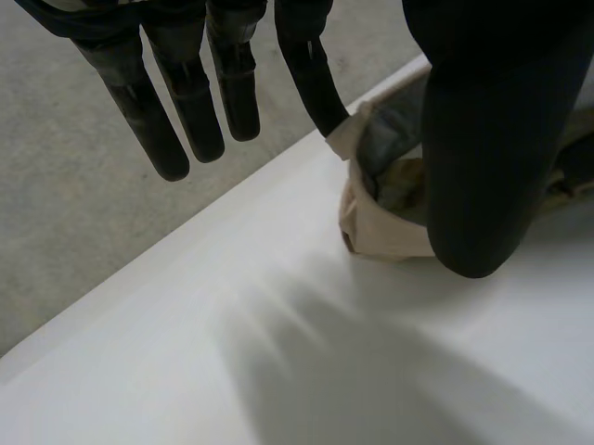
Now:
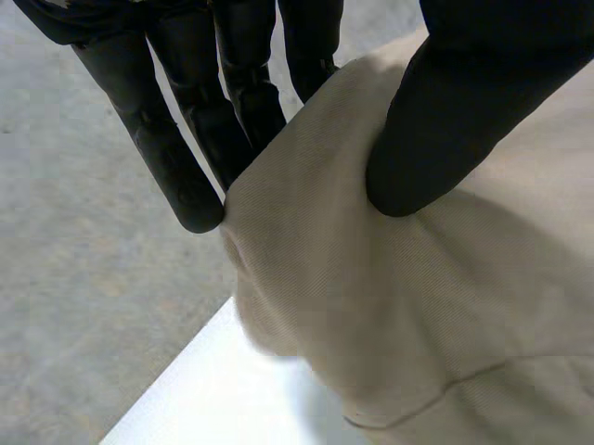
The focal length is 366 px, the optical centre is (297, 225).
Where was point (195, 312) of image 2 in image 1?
[144, 232]
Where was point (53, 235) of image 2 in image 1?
[18, 130]
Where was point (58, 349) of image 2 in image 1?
[8, 238]
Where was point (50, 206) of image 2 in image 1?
[19, 102]
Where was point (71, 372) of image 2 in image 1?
[17, 261]
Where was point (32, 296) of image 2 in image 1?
out of view
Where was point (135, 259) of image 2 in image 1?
[95, 170]
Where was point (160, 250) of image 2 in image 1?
[119, 167]
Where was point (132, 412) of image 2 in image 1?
[68, 308]
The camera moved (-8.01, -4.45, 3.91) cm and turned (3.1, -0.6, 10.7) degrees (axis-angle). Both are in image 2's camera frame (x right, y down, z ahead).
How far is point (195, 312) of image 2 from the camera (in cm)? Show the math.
In image 1: (144, 232)
Lens distortion: small
With the camera's turn undone = (144, 232) rotated by (-3.1, 0.6, -10.7) degrees = (154, 280)
Shift in x = 154 − 195 = -41 px
Pixels from centre = 154 − 297 = -143 px
Depth = (focal length × move right − pixels from centre × move ahead) / shift = (366 × (-8.01) − (-143) × 3.91) / (-41) = (-2931.66 − (-559.13)) / (-41) = -2372.53 / (-41) = 57.9 cm
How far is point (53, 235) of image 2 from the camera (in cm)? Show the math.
In image 1: (18, 130)
Lens distortion: small
With the camera's turn undone = (18, 130) rotated by (-3.1, 0.6, -10.7) degrees = (16, 203)
Shift in x = 16 − 53 = -37 px
Pixels from centre = 16 − 297 = -281 px
Depth = (focal length × move right − pixels from centre × move ahead) / shift = (366 × (-8.01) − (-281) × 3.91) / (-37) = (-2931.66 − (-1098.71)) / (-37) = -1832.95 / (-37) = 49.5 cm
